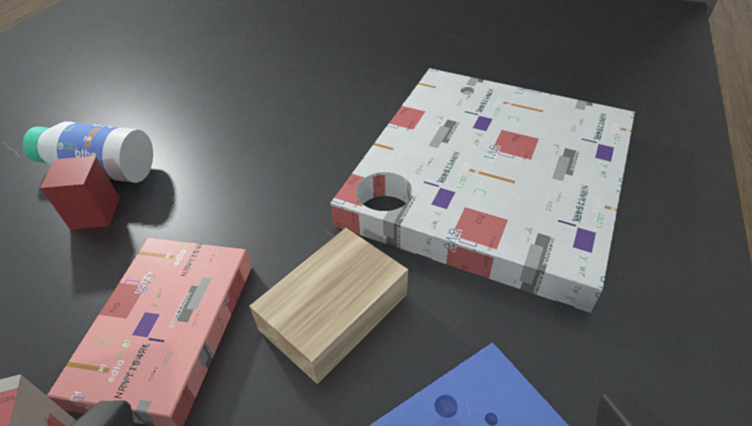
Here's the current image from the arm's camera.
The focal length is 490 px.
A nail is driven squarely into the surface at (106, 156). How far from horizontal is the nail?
Roughly 35 deg
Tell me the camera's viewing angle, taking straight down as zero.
Roughly 44 deg
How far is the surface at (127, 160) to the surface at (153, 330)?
Roughly 17 centimetres
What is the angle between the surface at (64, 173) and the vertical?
Roughly 90 deg
